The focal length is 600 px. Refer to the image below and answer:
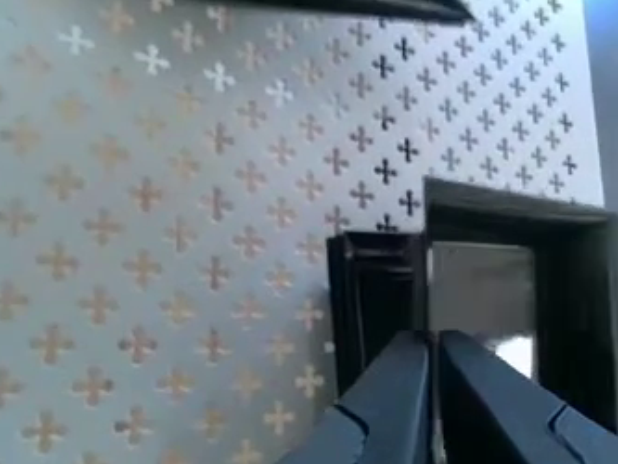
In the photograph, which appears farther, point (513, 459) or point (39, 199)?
point (39, 199)

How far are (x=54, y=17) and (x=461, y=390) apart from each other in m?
0.107

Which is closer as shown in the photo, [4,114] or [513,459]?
[513,459]

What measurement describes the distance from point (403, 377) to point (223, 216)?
6.8 cm

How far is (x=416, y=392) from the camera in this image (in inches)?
3.04

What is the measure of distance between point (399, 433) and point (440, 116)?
0.415 feet

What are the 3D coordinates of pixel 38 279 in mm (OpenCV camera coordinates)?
(-50, 9, 118)

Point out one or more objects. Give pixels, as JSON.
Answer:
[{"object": "black square mini plate", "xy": [481, 294]}]

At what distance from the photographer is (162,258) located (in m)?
0.129

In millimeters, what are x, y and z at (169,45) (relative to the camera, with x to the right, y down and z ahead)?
(-31, -42, 142)

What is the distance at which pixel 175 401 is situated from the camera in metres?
0.124

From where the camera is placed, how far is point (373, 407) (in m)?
0.073

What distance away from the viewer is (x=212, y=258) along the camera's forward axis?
5.28 inches

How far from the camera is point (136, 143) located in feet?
0.431

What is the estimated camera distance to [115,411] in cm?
11.9

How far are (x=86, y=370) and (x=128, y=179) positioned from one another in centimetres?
3.9

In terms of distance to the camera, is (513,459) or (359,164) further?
(359,164)

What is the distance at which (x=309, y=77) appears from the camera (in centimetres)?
15.8
